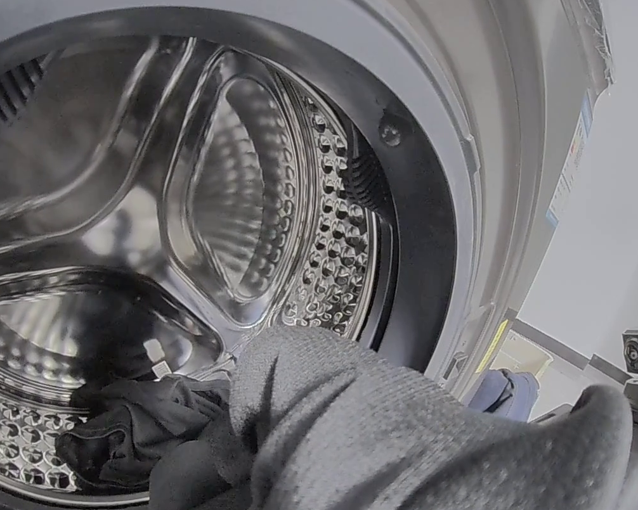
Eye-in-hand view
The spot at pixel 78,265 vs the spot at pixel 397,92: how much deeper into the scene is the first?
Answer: The spot at pixel 78,265 sits 20.4 cm further back.
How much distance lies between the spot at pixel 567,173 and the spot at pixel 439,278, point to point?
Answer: I get 18.6 cm.
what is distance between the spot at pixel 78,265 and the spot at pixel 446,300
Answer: Roughly 35.7 cm in a straight line.
